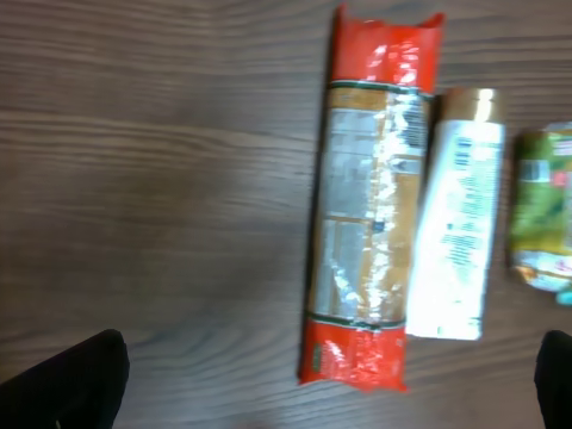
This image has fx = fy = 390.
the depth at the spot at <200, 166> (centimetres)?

Maybe 31.3 centimetres.

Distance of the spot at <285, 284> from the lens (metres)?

Somewhere near 0.327 metres.

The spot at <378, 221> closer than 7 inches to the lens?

No.

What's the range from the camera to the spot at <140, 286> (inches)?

I'd estimate 12.5 inches.

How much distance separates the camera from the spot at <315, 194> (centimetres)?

The spot at <315, 194> sits about 32.1 centimetres away.

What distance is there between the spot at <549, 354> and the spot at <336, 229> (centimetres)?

That's roughly 21.3 centimetres.

